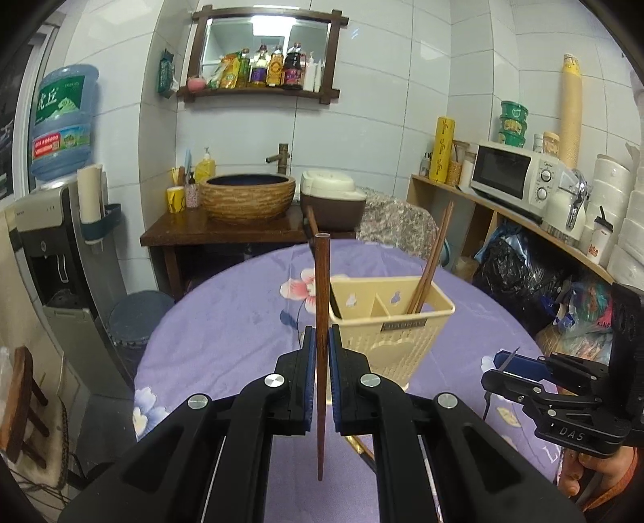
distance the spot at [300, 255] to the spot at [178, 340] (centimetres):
36
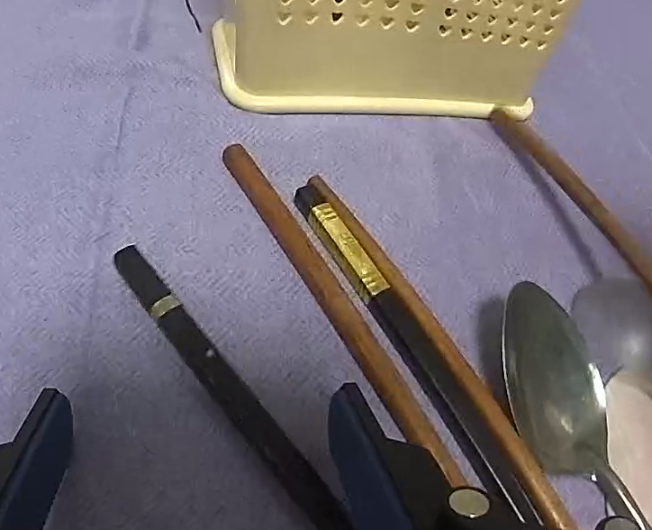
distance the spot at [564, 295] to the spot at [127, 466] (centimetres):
14
